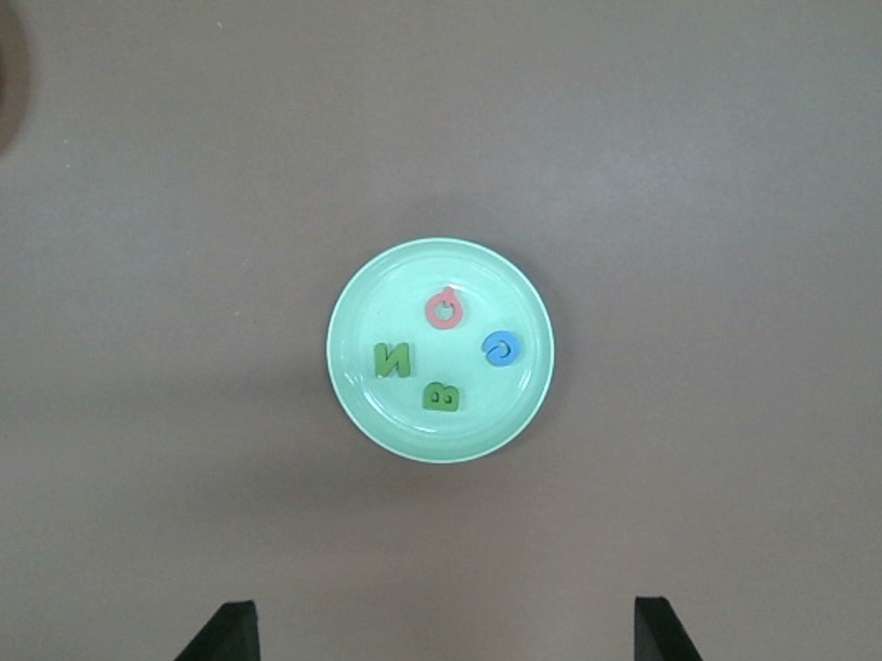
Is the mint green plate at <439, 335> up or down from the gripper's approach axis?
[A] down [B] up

[B]

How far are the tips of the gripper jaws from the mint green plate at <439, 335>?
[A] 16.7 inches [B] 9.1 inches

[A]

